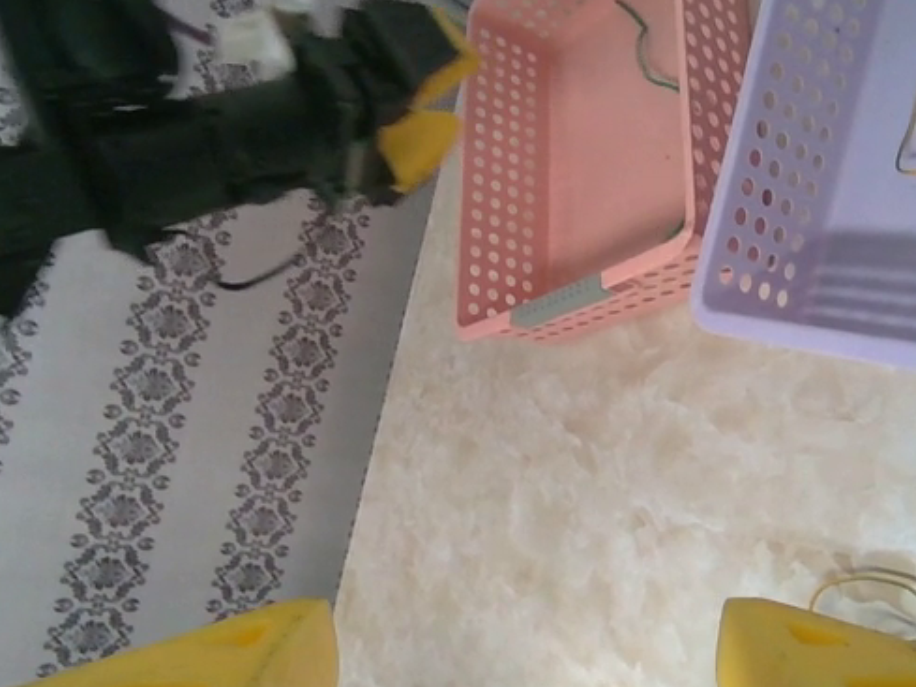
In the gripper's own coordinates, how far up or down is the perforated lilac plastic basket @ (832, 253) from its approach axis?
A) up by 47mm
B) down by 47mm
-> B
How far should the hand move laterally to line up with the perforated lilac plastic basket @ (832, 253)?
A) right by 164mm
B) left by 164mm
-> A
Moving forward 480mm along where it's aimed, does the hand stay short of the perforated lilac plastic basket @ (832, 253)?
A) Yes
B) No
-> B
